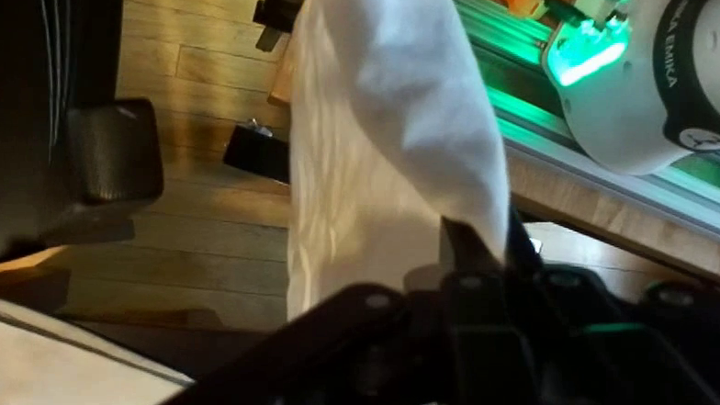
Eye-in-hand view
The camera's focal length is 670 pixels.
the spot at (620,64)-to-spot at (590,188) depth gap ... 114 mm.
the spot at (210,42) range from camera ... 1300 mm.
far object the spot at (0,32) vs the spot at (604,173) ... The spot at (0,32).
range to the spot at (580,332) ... 108 mm.
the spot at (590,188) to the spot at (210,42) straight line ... 886 mm.
